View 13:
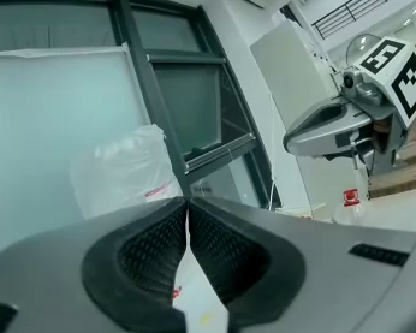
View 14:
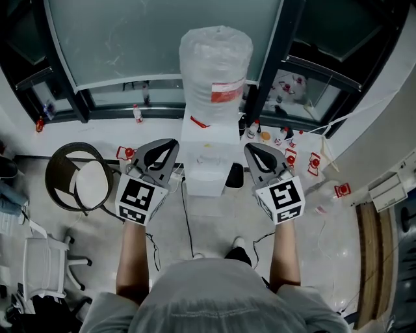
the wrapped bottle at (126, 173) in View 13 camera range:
38 cm.
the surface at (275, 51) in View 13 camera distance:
122 cm.
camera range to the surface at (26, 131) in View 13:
60 cm.
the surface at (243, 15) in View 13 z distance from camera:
149 cm.
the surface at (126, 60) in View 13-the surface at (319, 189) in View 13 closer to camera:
The surface at (126, 60) in View 13.
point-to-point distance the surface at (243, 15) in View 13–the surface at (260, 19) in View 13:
50 cm.
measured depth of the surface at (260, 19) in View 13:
180 cm.
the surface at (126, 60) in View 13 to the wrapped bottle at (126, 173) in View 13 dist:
97 cm.
